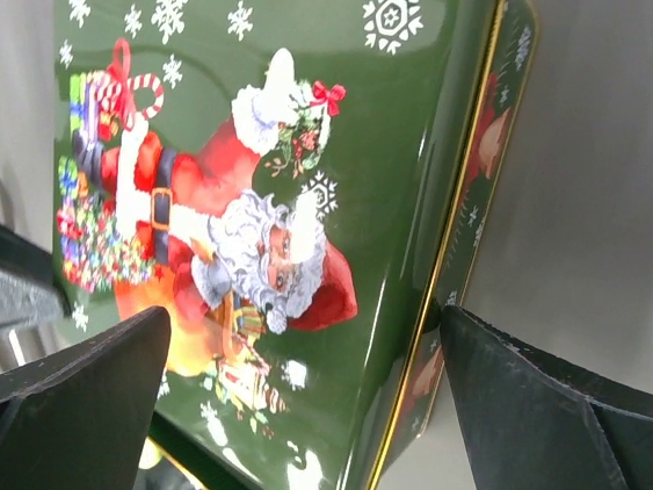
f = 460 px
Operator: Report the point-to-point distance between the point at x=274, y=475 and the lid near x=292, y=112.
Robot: 11.1 centimetres.
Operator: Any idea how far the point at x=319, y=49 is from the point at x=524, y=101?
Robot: 6.8 centimetres.
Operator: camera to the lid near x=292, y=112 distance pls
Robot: 11.9 centimetres.
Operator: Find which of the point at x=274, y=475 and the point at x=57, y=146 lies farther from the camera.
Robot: The point at x=57, y=146.
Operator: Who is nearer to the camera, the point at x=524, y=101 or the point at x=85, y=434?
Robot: The point at x=85, y=434.
